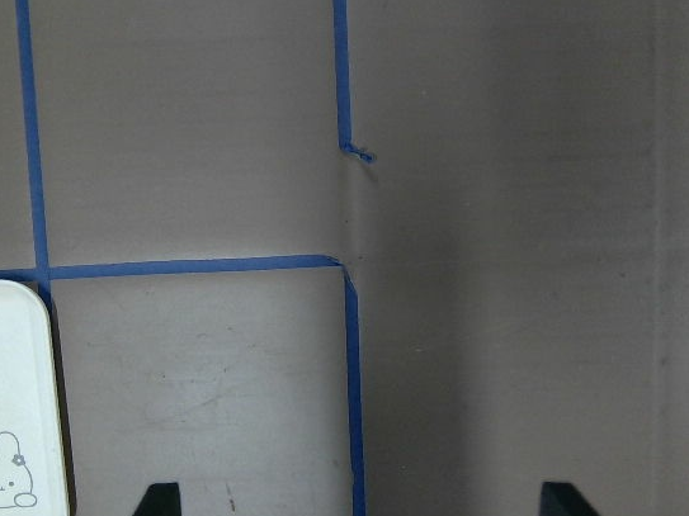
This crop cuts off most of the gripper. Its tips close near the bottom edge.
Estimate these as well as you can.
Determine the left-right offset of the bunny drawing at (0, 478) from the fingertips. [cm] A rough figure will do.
Left: 27 cm.

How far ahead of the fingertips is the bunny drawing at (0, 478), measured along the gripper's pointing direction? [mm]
296 mm.

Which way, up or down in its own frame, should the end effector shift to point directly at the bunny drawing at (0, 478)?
Down.

